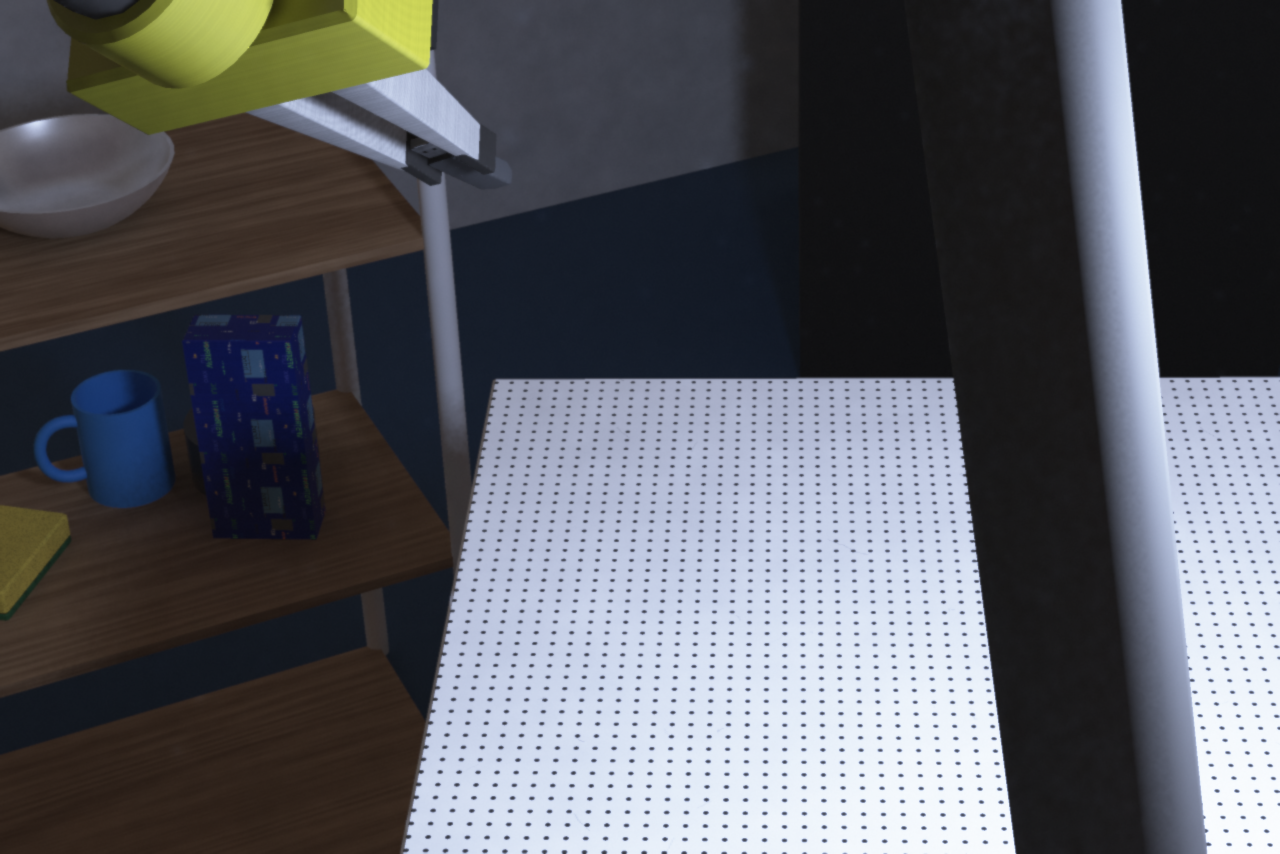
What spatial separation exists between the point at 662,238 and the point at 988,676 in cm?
179.8

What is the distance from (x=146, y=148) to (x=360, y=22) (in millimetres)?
978

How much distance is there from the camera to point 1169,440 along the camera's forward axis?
1.313 metres

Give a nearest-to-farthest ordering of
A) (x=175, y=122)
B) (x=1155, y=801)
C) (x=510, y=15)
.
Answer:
(x=1155, y=801)
(x=175, y=122)
(x=510, y=15)

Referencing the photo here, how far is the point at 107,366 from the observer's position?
8.846 ft

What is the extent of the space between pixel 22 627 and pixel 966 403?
1274 millimetres

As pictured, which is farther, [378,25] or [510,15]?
[510,15]

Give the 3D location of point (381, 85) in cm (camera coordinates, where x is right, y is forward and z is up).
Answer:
(-9.9, 92.8, 13.1)

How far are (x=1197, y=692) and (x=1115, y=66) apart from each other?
0.559m

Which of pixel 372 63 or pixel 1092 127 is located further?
pixel 372 63

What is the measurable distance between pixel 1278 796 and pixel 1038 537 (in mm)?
455

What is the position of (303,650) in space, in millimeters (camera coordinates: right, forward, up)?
(-312, 2247, -207)

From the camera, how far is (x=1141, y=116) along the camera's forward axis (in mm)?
2427

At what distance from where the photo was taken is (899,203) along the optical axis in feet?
8.179

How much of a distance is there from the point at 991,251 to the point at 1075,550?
8.8 cm

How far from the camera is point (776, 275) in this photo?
9.250 ft

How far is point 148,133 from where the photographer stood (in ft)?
3.115

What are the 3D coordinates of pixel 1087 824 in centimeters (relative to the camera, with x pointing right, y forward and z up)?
(12.9, 69.6, -11.4)

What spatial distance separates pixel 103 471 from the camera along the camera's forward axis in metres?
1.925

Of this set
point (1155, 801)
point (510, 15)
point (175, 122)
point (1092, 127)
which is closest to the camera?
point (1092, 127)

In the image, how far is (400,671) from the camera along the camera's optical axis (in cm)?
221.5

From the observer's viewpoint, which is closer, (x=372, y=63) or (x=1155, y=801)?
(x=1155, y=801)

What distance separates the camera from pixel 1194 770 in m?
0.705
